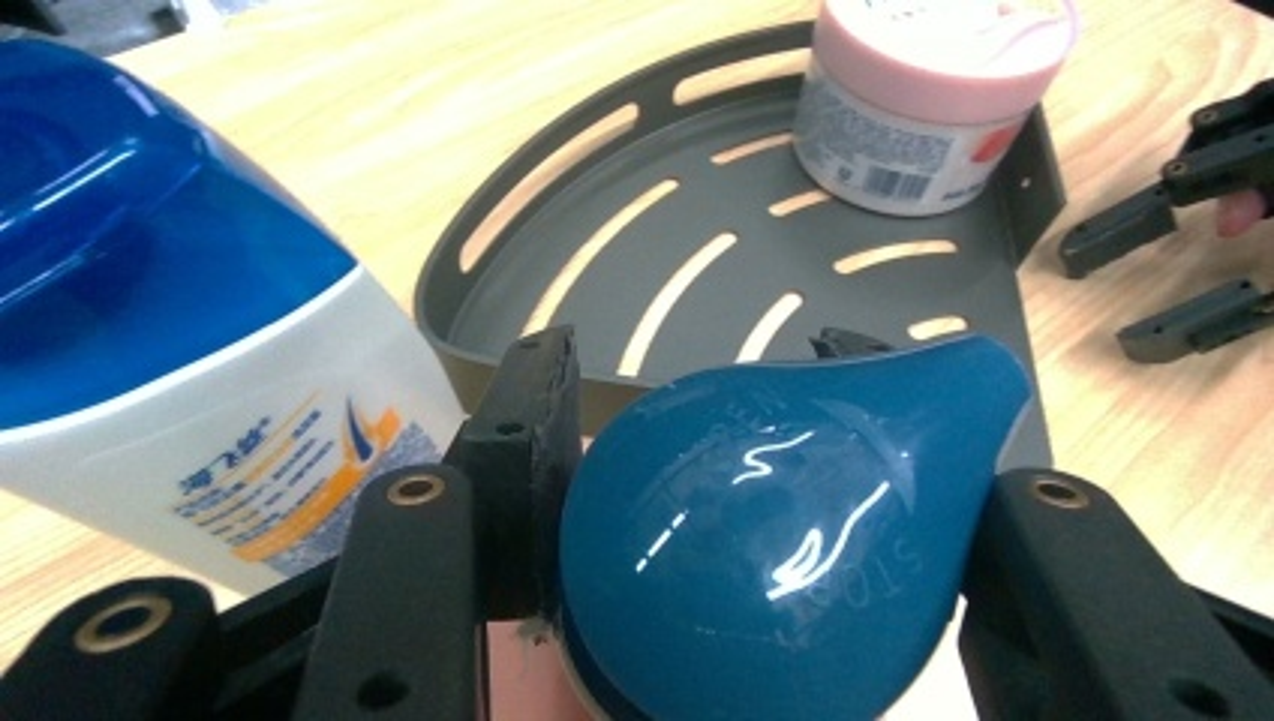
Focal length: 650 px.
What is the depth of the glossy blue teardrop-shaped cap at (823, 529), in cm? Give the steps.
Actual span: about 4.8 cm
Edges: (564, 538), (976, 525)
Span in the image = sqrt((976 - 564)^2 + (538 - 525)^2) = 412 px
Depth = focal length * actual span / span in the image = 650 * 4.8 / 412 = 7.6 cm
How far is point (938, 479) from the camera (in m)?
0.075
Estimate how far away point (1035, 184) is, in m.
0.262
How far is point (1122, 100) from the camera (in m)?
0.336
